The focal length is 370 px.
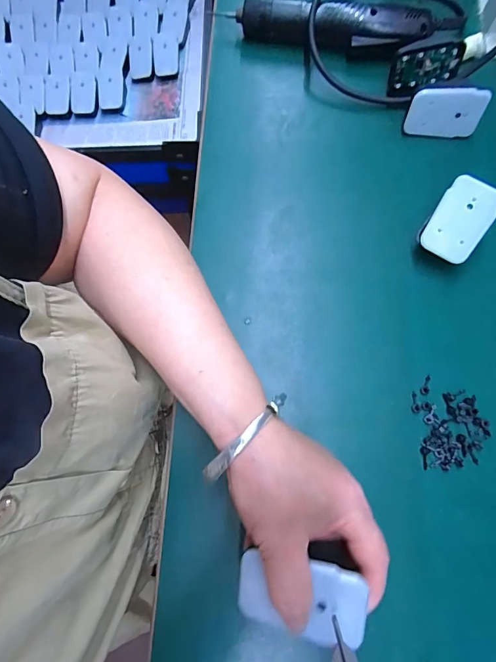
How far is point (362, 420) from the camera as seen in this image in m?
0.309

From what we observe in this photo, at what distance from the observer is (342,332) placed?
12.84 inches

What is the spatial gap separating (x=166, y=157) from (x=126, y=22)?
1.127 feet

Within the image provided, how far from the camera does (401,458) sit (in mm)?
298

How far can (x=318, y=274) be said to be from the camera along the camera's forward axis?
1.130ft

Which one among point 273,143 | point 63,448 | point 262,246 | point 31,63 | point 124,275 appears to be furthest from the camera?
point 31,63

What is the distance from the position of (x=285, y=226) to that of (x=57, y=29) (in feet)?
2.275

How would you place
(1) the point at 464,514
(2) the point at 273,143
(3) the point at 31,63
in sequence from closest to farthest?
(1) the point at 464,514, (2) the point at 273,143, (3) the point at 31,63

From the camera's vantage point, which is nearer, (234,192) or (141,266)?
(141,266)

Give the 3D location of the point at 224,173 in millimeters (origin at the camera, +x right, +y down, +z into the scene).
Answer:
(-23, -159, 373)

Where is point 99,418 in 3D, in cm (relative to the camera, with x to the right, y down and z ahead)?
(-8.0, 4.7, 20.0)

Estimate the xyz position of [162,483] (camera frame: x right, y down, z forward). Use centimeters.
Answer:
(-7.8, 13.9, 33.9)

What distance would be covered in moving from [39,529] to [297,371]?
21.1cm

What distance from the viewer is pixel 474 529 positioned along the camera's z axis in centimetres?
28.2

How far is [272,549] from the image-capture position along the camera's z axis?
0.627 feet

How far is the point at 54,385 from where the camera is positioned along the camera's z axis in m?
0.170

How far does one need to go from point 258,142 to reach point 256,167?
0.032 metres

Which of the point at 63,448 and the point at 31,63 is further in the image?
the point at 31,63

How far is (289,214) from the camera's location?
36.6 centimetres

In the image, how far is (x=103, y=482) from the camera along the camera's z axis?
0.740ft

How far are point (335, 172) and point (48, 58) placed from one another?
644mm

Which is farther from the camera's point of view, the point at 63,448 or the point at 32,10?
the point at 32,10

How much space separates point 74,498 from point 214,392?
0.328 ft
